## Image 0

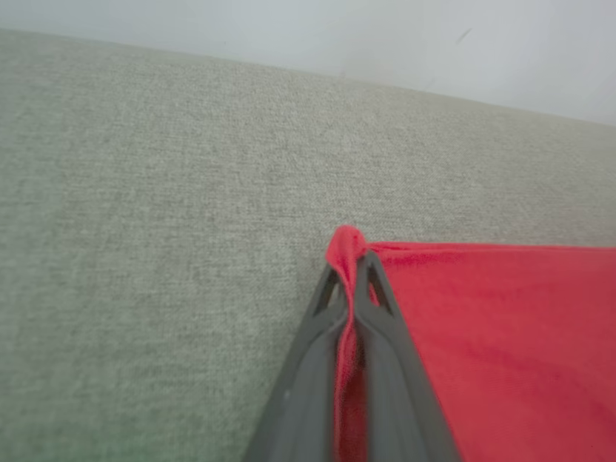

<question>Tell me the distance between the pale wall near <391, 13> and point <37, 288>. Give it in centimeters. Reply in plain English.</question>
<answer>I'd say 37.5 cm.</answer>
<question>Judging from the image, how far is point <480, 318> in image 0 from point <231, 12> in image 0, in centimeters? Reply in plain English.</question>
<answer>About 34.0 cm apart.</answer>
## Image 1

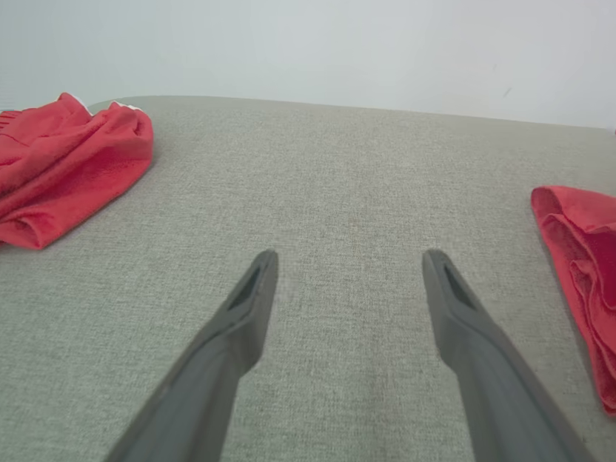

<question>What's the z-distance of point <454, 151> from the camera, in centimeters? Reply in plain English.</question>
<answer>I'd say 32.2 cm.</answer>
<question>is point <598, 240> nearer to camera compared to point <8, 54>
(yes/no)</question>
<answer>Yes.</answer>
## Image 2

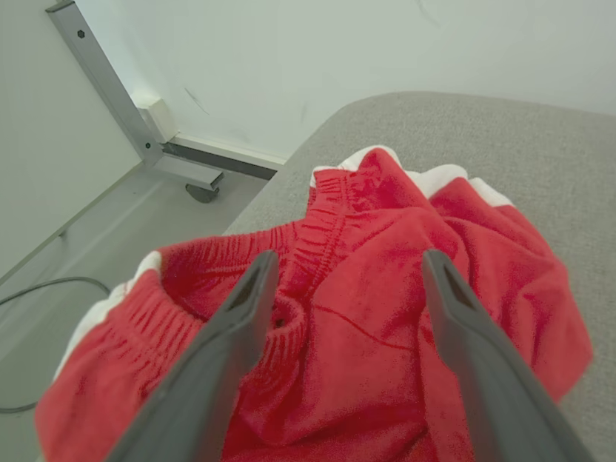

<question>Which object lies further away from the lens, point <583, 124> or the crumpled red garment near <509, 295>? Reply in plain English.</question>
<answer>Point <583, 124> is the farther one.</answer>
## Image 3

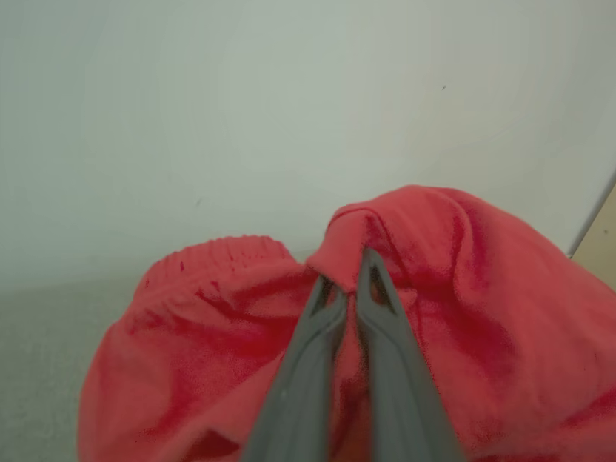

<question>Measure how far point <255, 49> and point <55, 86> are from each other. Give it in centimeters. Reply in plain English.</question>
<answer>About 21.1 cm.</answer>
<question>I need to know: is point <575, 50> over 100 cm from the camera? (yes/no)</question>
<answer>No.</answer>
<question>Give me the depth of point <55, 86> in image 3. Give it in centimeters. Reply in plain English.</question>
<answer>Its depth is about 37.8 cm.</answer>
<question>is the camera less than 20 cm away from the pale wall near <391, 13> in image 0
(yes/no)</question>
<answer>No.</answer>
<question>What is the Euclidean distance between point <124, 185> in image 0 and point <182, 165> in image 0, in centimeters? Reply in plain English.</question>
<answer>Around 2.2 cm, point to point.</answer>
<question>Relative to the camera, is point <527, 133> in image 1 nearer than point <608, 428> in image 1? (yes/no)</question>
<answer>No.</answer>
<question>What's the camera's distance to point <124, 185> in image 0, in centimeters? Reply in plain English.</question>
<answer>Looks like 12.6 cm.</answer>
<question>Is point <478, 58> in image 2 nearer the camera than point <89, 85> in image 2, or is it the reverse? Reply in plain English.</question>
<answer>Point <478, 58> in image 2 is closer.</answer>
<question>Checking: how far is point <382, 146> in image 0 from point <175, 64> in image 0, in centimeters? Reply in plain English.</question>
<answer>Around 11.8 cm.</answer>
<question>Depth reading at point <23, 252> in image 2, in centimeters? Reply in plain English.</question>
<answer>I'd estimate 64.6 cm.</answer>
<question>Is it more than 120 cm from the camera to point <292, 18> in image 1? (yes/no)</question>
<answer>No.</answer>
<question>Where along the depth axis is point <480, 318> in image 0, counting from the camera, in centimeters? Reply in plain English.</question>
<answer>Around 11.3 cm.</answer>
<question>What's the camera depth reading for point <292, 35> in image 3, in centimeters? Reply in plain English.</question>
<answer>Depth: 45.8 cm.</answer>
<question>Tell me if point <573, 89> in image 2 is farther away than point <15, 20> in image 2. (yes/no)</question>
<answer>No.</answer>
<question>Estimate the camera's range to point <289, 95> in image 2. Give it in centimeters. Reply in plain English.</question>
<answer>58.1 cm.</answer>
